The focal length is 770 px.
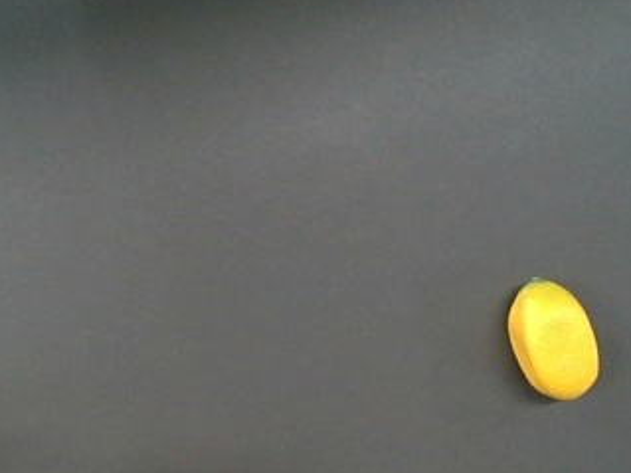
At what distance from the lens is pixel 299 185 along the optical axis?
535 mm

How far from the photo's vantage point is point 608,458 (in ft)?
1.792

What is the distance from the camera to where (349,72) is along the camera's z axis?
1.760ft

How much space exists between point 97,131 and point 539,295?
1.041ft

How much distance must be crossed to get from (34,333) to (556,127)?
1.281 feet

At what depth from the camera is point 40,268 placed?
1.721 ft

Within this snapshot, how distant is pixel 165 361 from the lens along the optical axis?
52.9 cm

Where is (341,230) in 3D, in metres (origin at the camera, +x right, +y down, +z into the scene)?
(0.017, -0.003, 0.537)

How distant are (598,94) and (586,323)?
15.9 centimetres

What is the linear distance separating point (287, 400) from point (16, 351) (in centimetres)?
19.5

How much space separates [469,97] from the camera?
54.1 cm

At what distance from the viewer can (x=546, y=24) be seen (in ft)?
1.782

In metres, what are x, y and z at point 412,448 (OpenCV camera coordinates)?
(0.069, 0.152, 0.538)

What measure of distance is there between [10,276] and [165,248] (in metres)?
0.110

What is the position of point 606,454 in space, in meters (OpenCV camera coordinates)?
(0.210, 0.157, 0.546)

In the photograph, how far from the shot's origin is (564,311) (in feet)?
1.654

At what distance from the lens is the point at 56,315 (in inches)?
20.67

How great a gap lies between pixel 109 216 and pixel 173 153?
2.44 inches
